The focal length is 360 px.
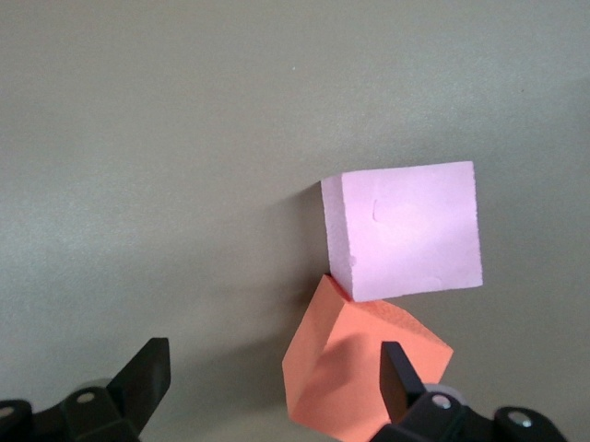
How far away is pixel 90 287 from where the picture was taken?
209 mm

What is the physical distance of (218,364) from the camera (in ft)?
0.718

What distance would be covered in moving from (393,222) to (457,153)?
0.311 feet

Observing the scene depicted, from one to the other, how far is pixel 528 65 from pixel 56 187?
0.970 ft

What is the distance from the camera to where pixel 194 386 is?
8.59 inches

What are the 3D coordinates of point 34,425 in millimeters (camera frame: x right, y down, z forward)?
(-73, 56, 99)

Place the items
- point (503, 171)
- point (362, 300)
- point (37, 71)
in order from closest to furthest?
point (362, 300) < point (37, 71) < point (503, 171)

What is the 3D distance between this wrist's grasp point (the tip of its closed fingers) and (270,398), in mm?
76

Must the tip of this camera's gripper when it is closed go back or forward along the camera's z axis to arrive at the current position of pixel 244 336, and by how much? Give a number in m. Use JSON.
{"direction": "forward", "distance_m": 0.055}

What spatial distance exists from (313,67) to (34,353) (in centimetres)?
23.6

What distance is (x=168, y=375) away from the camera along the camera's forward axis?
0.496ft

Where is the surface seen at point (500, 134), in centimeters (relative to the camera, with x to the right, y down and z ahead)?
(12.8, -5.7, 22.5)

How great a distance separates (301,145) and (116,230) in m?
0.120

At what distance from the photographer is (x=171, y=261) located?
21.2 cm

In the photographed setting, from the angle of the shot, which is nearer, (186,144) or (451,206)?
(451,206)

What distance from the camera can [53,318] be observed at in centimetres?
20.8

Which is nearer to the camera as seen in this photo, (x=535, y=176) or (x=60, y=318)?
(x=60, y=318)

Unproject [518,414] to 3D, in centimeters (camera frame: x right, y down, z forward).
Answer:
(6.0, 5.2, 9.6)

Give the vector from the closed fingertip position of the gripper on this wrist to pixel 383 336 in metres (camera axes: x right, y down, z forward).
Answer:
(0.050, -0.011, 0.000)

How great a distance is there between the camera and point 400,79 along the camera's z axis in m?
0.217

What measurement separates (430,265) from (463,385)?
122 millimetres

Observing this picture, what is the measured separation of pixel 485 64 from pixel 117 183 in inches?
9.24

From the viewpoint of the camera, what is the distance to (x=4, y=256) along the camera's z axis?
203mm

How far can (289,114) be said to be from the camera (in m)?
0.212

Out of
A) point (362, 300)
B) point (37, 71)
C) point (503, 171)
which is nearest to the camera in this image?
point (362, 300)

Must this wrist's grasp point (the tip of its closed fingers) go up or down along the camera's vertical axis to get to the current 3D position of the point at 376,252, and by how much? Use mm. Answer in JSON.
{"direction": "up", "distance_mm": 50}
